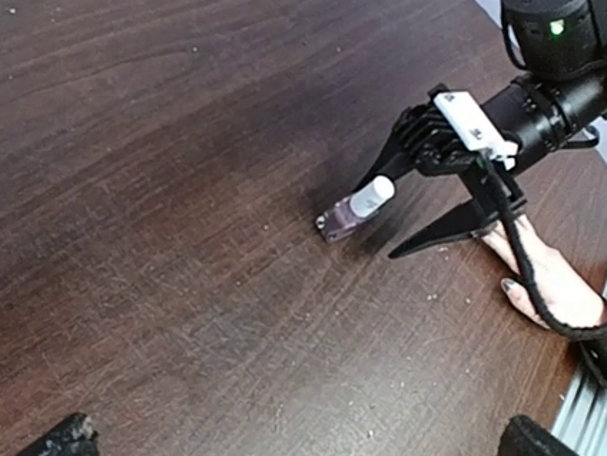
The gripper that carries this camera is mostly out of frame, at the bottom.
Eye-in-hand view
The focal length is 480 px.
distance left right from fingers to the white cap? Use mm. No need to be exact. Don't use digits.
fifty-one millimetres to the right
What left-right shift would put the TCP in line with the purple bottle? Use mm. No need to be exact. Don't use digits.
thirty-seven millimetres to the right
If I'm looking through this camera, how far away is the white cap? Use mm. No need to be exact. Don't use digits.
three hundred ten millimetres
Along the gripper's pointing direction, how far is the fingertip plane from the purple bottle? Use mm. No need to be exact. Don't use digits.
two hundred thirty-two millimetres
